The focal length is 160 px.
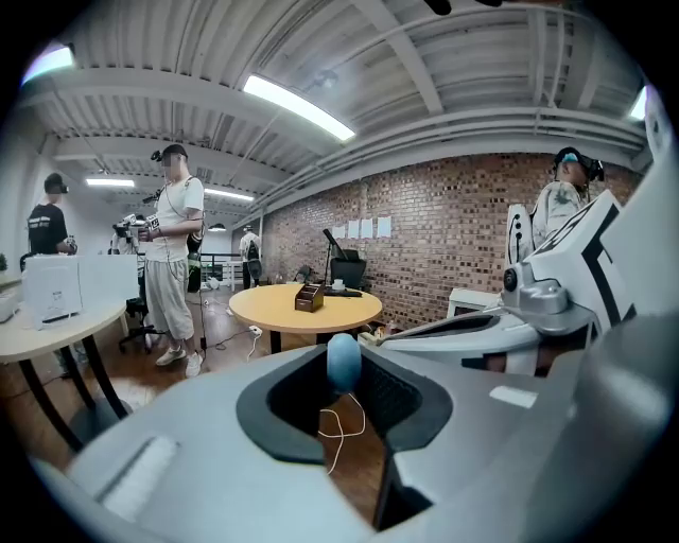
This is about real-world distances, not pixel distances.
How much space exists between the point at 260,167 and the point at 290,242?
6.211 ft

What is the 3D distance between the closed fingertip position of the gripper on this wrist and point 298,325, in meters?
0.57

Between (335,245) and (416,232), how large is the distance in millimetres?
1234

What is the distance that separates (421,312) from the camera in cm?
190.8

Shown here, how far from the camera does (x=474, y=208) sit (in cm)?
144.7

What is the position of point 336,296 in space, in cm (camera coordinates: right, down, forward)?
(-1.5, 20.0, 114.4)

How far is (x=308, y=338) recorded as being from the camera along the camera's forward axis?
1925 millimetres

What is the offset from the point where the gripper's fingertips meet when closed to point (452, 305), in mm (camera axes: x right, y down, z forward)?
(982, 272, 1096)

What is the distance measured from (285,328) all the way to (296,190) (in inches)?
152.92

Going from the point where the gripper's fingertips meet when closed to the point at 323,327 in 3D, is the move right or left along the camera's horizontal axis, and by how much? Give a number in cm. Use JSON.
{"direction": "left", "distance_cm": 7.2}

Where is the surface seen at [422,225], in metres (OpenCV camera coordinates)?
(1.078, -0.560, 1.882)

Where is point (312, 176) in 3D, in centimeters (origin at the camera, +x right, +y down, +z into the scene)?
(-52.5, -183.4, 289.3)

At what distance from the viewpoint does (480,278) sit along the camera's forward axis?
4.744 feet

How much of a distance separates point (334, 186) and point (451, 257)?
2367mm

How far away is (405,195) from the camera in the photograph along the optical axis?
6.589ft

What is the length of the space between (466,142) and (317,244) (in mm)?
2971

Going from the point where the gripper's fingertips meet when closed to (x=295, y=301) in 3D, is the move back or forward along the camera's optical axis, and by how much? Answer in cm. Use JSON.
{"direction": "forward", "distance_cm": 68.9}

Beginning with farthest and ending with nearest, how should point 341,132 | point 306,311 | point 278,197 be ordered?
point 278,197 > point 341,132 > point 306,311

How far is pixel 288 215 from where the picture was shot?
402.2 cm

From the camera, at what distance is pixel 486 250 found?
4.566ft

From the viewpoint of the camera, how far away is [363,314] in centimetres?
79.2

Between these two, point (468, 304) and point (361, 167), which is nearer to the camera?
point (468, 304)

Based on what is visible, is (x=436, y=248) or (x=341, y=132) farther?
(x=436, y=248)

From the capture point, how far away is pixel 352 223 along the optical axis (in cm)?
262.7

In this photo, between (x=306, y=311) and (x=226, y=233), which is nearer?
(x=306, y=311)

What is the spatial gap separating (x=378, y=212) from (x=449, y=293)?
4.897 ft

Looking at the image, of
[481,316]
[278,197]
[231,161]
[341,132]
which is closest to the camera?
[481,316]
